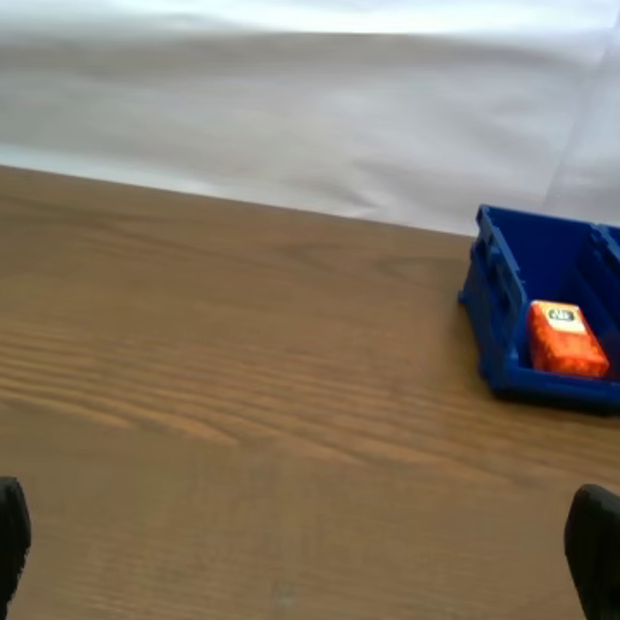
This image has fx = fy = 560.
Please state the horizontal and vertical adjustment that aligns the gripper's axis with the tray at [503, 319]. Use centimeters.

The gripper should go 12.9 centimeters right and 9.8 centimeters down.

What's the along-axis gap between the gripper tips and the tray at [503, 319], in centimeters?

About 27.2 centimeters along the axis.

